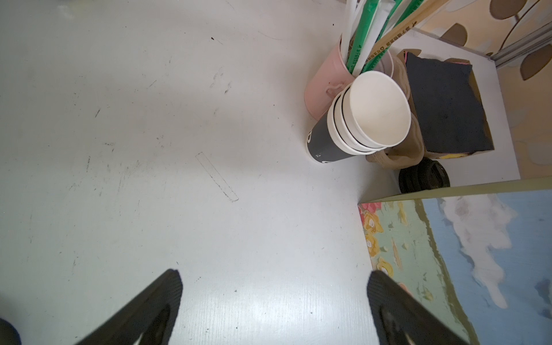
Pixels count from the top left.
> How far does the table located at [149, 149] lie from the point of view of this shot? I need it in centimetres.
27.6 cm.
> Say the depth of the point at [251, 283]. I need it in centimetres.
28.1 cm.
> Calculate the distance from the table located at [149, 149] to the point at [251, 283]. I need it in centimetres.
23.3 cm.
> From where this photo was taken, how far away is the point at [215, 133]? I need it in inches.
12.0 in.
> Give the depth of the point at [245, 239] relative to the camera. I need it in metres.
0.290 m.
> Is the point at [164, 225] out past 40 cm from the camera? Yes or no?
No.
